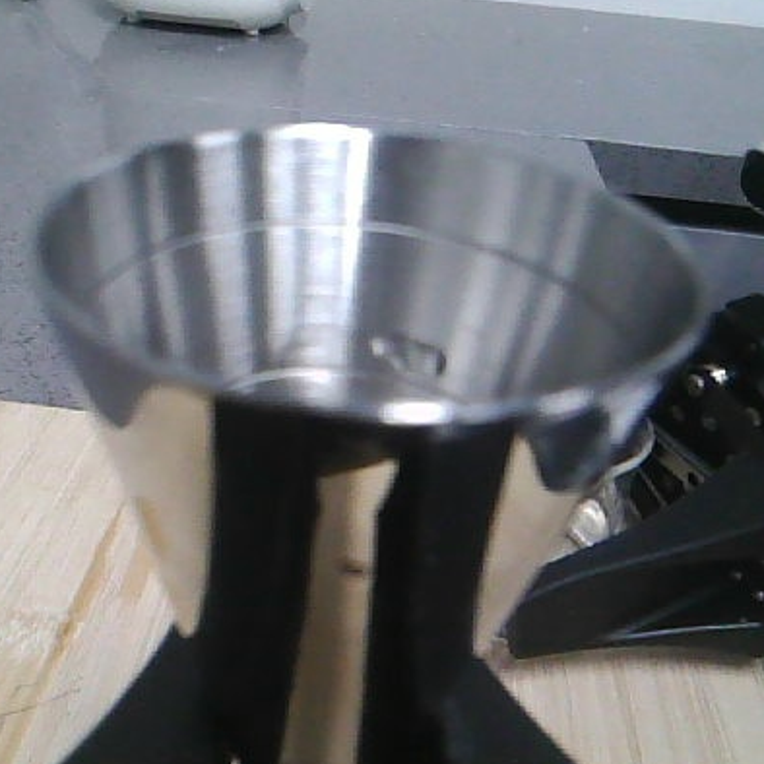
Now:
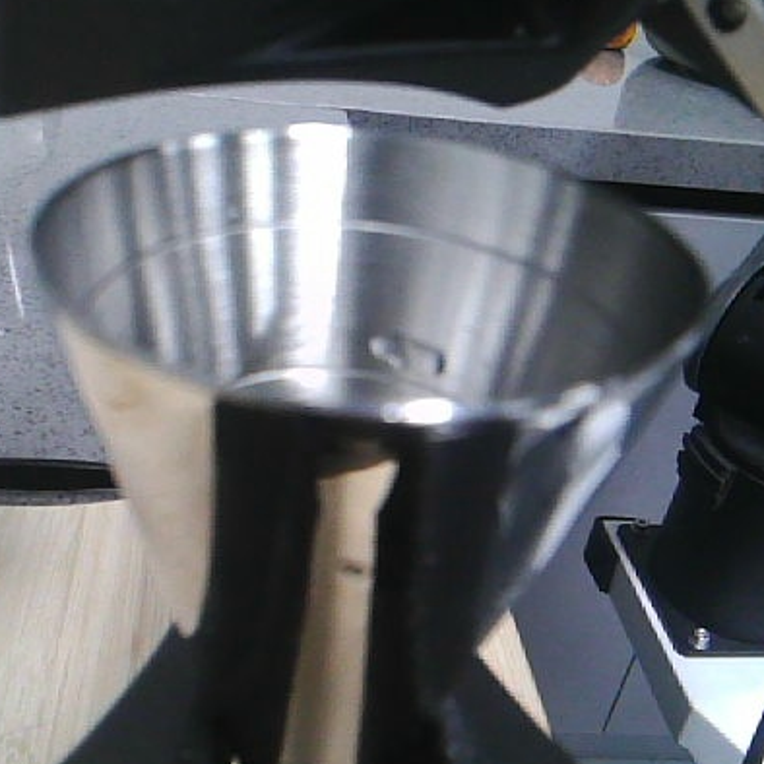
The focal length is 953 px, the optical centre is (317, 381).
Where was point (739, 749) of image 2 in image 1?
out of view
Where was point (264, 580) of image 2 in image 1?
on the gripper
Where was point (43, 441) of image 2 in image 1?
hidden
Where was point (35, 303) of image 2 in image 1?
hidden
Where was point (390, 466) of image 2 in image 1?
moved
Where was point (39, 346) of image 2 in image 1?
hidden
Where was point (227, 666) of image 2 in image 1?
on the gripper
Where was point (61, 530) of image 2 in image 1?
hidden
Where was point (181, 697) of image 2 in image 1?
on the gripper
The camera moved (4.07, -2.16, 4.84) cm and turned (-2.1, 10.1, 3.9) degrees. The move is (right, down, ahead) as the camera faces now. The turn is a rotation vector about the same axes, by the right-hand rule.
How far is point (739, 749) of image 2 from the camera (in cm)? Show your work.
Match in image 1: out of view, so can't triangulate
Estimated depth ≈ 38.4 cm
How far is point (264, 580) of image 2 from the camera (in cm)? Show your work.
Match in image 1: it moves with the camera, so can't triangulate
Estimated depth ≈ 6.9 cm
